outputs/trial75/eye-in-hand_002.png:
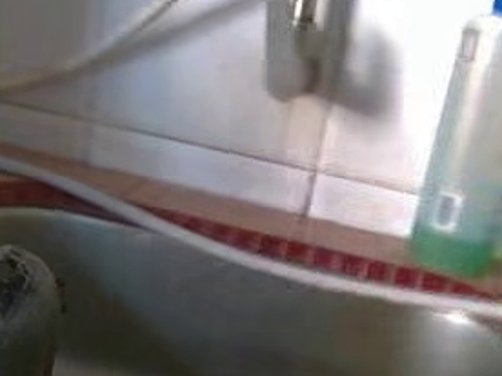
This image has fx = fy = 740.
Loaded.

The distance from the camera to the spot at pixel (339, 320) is 50.3 centimeters.
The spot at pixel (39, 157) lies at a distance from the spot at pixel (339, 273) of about 27.5 centimeters.
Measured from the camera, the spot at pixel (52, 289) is 9.2 centimeters away.
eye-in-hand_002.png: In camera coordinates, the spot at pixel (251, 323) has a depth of 52.1 centimeters.
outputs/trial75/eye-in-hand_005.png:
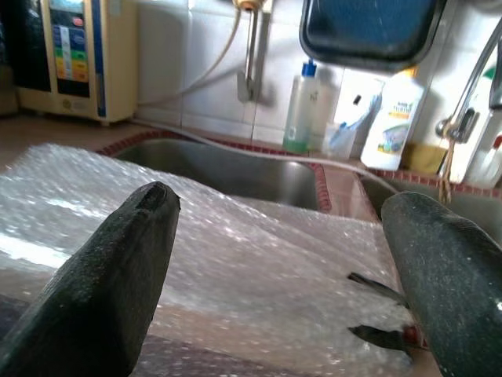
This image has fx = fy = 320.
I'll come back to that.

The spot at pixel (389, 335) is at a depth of 26.5 centimeters.
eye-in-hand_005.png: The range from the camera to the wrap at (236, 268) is 30.1 centimeters.
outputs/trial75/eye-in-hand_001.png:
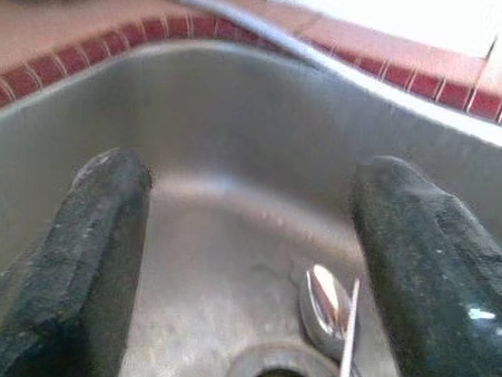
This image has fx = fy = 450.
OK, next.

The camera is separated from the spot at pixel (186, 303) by 32.5 centimeters.
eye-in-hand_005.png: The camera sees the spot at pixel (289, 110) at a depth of 73.9 centimeters.
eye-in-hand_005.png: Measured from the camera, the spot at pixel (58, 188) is 37.3 centimeters away.
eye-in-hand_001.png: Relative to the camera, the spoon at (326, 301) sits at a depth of 32.8 centimeters.
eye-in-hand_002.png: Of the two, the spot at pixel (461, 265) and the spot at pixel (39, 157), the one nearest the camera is the spot at pixel (461, 265).
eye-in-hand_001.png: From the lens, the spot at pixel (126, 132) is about 33.3 centimeters away.
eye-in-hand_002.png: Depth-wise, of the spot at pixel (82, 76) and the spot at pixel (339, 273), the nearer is the spot at pixel (339, 273).
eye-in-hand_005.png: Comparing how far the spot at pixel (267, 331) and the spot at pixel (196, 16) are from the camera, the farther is the spot at pixel (196, 16).
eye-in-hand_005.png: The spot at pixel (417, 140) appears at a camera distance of 74.9 centimeters.
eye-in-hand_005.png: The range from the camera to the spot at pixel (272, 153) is 74.6 centimeters.
